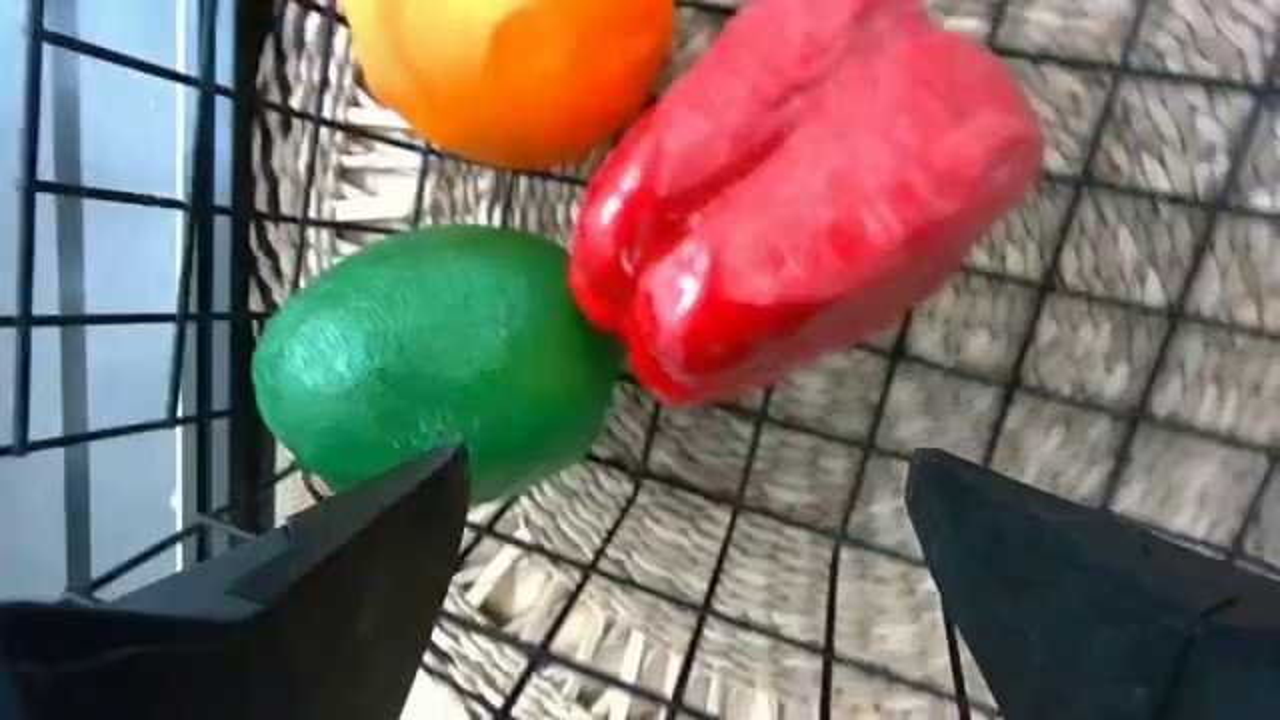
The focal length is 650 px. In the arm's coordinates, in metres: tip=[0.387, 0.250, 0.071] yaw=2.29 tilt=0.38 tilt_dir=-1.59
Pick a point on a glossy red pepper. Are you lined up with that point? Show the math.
Glossy red pepper: at (801, 191)
Spot straight below the gripper: (754, 411)
Error right in the picture ~ 0.015 m
Error up in the picture ~ 0.048 m
Picture right, in the arm's axes = (cos(yaw), sin(yaw)) = (cos(2.29), sin(2.29)) = (-0.659, 0.752)
Picture up, in the arm's axes = (-sin(yaw), cos(yaw)) = (-0.752, -0.659)
Move = error right * picture right + error up * picture up = 0.015 * (-0.659, 0.752) + 0.048 * (-0.752, -0.659) = (-0.046, -0.020) m
Target = tip + move = (0.387, 0.250) + (-0.046, -0.020) = (0.341, 0.230) m
Length of the move = sqrt((-0.046)**2 + (-0.020)**2) = 0.050 m
Lined up (within 0.02 m)? 0.050 >= 0.02, so no
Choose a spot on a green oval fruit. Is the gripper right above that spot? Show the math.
Green oval fruit: at (431, 361)
Spot straight below the gripper: (754, 411)
Error right in the picture ~ -0.058 m
Error up in the picture ~ 0.017 m
Picture right, in the arm's axes = (cos(yaw), sin(yaw)) = (cos(2.29), sin(2.29)) = (-0.659, 0.752)
Picture up, in the arm's axes = (-sin(yaw), cos(yaw)) = (-0.752, -0.659)
Move = error right * picture right + error up * picture up = -0.058 * (-0.659, 0.752) + 0.017 * (-0.752, -0.659) = (0.025, -0.055) m
Target = tip + move = (0.387, 0.250) + (0.025, -0.055) = (0.412, 0.195) m
Length of the move = sqrt(0.025**2 + (-0.055)**2) = 0.060 m
Lined up (within 0.02 m)? 0.060 >= 0.02, so no
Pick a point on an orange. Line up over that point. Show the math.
Orange: at (511, 71)
Spot straight below the gripper: (754, 411)
Error right in the picture ~ -0.040 m
Error up in the picture ~ 0.073 m
Picture right, in the arm's axes = (cos(yaw), sin(yaw)) = (cos(2.29), sin(2.29)) = (-0.659, 0.752)
Picture up, in the arm's axes = (-sin(yaw), cos(yaw)) = (-0.752, -0.659)
Move = error right * picture right + error up * picture up = -0.040 * (-0.659, 0.752) + 0.073 * (-0.752, -0.659) = (-0.029, -0.078) m
Target = tip + move = (0.387, 0.250) + (-0.029, -0.078) = (0.358, 0.172) m
Length of the move = sqrt((-0.029)**2 + (-0.078)**2) = 0.083 m
Already lined up (within 0.02 m)? 0.083 >= 0.02, so no
